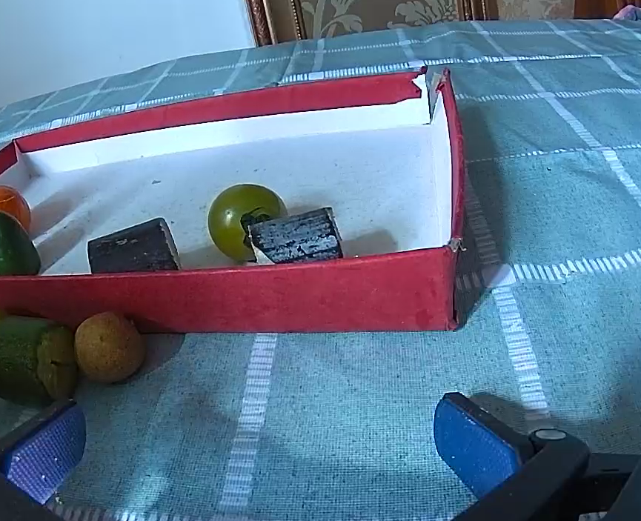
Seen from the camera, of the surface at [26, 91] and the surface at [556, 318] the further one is the surface at [26, 91].
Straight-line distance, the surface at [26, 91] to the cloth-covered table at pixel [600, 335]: 98.8 centimetres.
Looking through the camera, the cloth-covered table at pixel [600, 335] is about 17.7 centimetres away.
